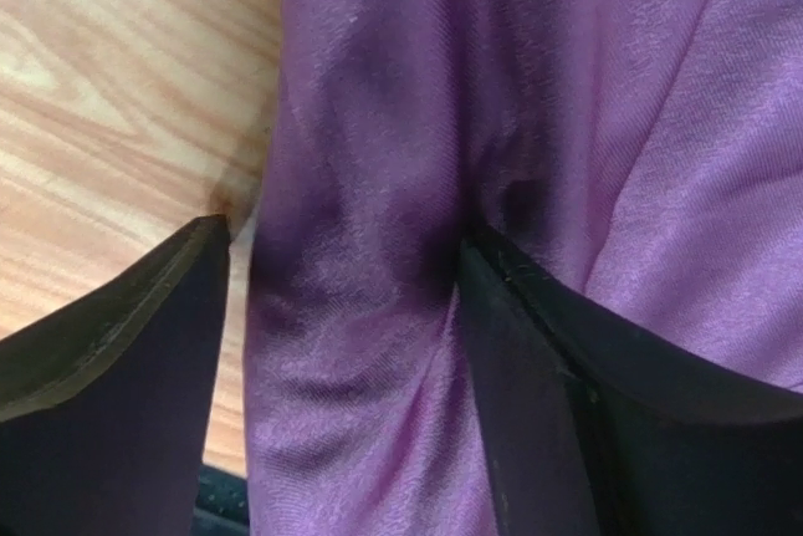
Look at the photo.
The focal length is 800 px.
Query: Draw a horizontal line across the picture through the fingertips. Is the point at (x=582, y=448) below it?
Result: yes
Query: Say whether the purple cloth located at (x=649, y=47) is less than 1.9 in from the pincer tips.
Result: no
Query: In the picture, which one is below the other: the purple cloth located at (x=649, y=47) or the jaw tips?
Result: the jaw tips
